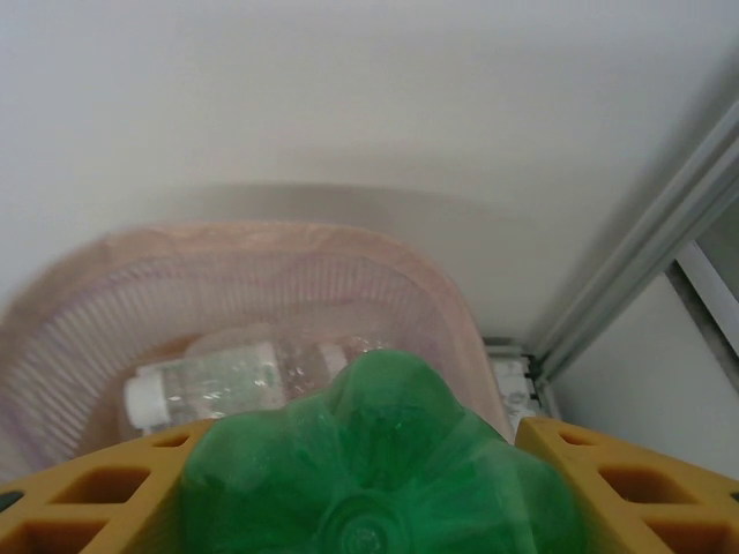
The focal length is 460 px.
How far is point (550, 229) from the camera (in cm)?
47.6
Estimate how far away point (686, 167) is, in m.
0.391
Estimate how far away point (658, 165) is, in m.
0.417
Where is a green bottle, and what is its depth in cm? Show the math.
Position in the image: (375, 464)
Endpoints: (194, 451), (523, 451)
Span in pixels = 523 - 194 = 329 px
True span ~ 4.9 cm
Depth = focal length * true span / span in pixels = 460 * 4.9 / 329 = 6.9 cm
